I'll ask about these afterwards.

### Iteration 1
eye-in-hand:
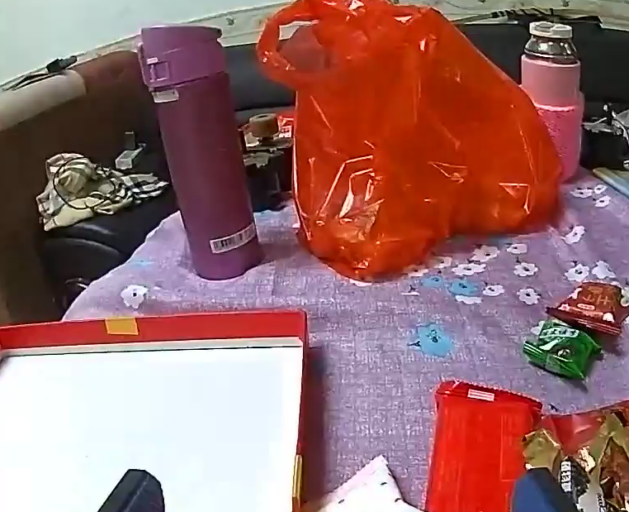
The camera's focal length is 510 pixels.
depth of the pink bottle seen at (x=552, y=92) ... 50.1 centimetres
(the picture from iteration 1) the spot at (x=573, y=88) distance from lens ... 50.0 centimetres

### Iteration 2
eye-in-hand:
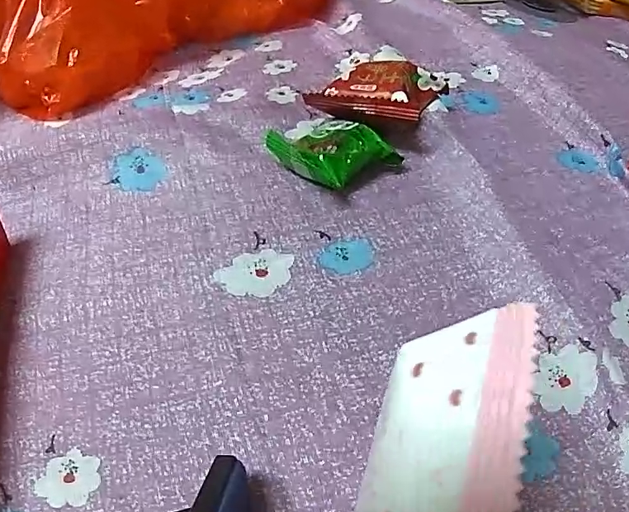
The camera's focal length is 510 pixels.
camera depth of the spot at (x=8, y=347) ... 15.4 centimetres
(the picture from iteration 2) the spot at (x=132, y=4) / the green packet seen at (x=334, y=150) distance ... 17.6 centimetres
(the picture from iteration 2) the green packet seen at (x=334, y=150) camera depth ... 20.4 centimetres
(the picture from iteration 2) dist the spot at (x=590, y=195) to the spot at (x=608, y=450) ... 13.1 centimetres
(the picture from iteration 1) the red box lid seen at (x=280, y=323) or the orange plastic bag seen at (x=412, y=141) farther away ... the orange plastic bag
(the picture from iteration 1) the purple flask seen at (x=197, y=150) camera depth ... 39.9 centimetres
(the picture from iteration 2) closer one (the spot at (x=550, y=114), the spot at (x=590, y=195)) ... the spot at (x=590, y=195)
